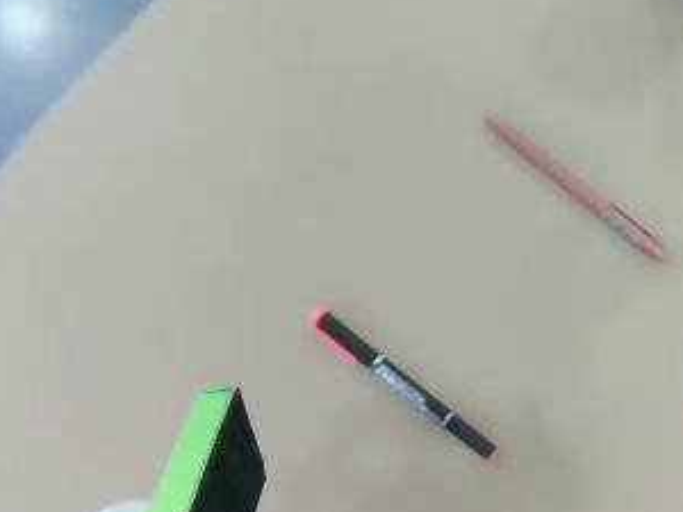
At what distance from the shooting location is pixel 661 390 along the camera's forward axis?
1.494ft

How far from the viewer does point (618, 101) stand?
19.58 inches

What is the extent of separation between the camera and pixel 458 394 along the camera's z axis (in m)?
0.476

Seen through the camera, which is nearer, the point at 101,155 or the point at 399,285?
the point at 399,285

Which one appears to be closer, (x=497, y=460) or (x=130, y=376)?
(x=497, y=460)

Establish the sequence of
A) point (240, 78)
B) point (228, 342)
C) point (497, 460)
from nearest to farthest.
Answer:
1. point (497, 460)
2. point (228, 342)
3. point (240, 78)

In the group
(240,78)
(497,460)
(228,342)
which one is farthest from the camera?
(240,78)

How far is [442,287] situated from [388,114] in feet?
0.384

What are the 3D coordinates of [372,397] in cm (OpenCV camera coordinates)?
(1.7, 8.3, 48.4)

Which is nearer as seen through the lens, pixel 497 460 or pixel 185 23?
pixel 497 460

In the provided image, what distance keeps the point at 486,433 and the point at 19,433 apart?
0.301 meters

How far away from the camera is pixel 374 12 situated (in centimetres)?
53.9

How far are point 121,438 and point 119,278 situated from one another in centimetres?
10.2

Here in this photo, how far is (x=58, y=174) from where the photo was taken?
552mm

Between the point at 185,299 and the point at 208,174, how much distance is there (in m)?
0.082

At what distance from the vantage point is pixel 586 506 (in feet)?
1.473

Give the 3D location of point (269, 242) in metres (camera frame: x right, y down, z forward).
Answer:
(-0.045, -0.008, 0.516)

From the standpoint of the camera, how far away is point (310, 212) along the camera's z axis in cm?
51.5

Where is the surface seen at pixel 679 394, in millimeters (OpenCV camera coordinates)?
(195, 85, 453)

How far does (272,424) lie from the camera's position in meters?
0.490

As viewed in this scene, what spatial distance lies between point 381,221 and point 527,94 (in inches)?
4.87

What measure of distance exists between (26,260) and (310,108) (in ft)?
0.727

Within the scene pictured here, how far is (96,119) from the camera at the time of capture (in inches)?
21.90
